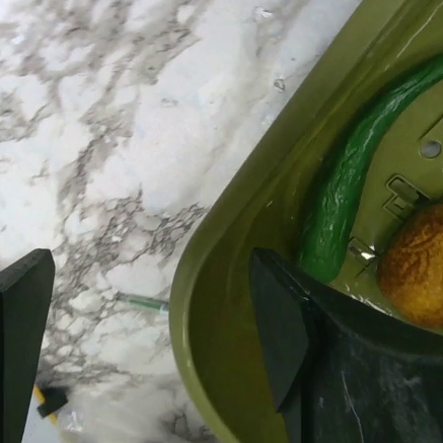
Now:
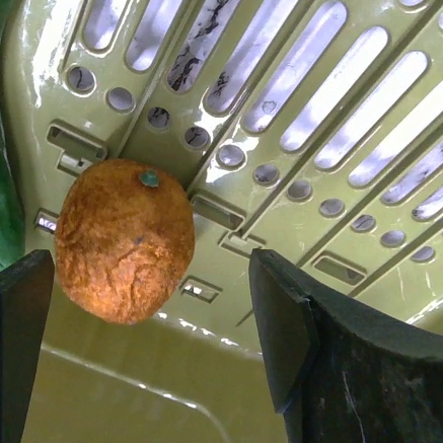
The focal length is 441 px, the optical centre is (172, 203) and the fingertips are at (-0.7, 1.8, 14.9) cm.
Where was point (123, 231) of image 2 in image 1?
out of view
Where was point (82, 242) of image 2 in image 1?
[430, 250]
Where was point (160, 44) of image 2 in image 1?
out of view
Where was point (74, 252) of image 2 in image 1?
[419, 257]
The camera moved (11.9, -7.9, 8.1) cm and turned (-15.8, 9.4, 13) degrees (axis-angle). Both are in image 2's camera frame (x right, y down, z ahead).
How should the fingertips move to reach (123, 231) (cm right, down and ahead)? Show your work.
Same point in image 1: out of view, so can't triangulate
Depth ≈ 14.5 cm
Right of the camera = (x − centre x) × depth / focal length = (123 − 172) × 14.5 / 441 = -1.6 cm
Down from the camera = (y − centre y) × depth / focal length = (231 − 203) × 14.5 / 441 = 0.9 cm
From the fingertips = (right, down, depth) − fingertips = (-1.6, 0.9, 14.5) − (-0.7, 1.8, 14.9) = (-0.9, -0.9, -0.4) cm
Between the fingers? yes
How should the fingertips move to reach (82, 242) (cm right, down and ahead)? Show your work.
Same point in image 1: (430, 250)
Lens distortion: small
Without the rotation = (430, 250) rotated by (15.8, -9.4, -13) degrees = (336, 81)
Disparity in x = 336 − 82 = 254 px
Pixels from centre = 336 − 172 = 164 px
Depth = (focal length × move right − pixels from centre × move ahead) / disparity = (441 × 11.9 − 164 × 8.1) / 254 = (5247.9 − 1328.4) / 254 = 3919.5 / 254 = 15.4 cm
Right of the camera = (x − centre x) × depth / focal length = (82 − 172) × 15.4 / 441 = -3.1 cm
Down from the camera = (y − centre y) × depth / focal length = (242 − 203) × 15.4 / 441 = 1.4 cm
From the fingertips = (right, down, depth) − fingertips = (-3.1, 1.4, 15.4) − (-0.7, 1.8, 14.9) = (-2.4, -0.4, 0.5) cm
Between the fingers? maybe
